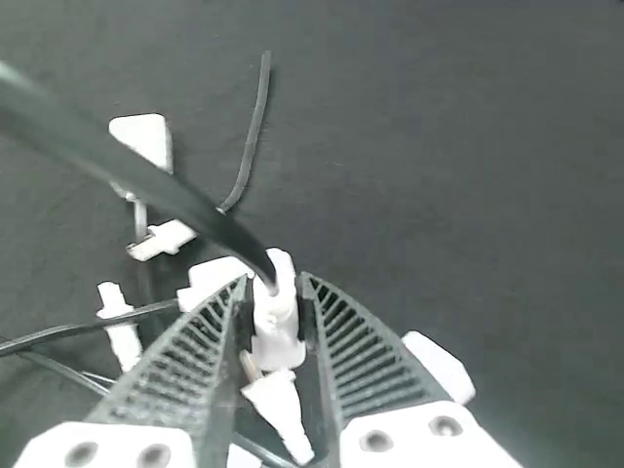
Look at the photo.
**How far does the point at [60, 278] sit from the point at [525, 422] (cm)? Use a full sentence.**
The vector from the point at [525, 422] to the point at [60, 278] has a length of 25.1 cm.

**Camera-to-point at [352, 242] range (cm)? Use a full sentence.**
The point at [352, 242] sits 25.3 cm from the camera.

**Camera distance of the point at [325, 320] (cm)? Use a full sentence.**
The point at [325, 320] sits 11.2 cm from the camera.

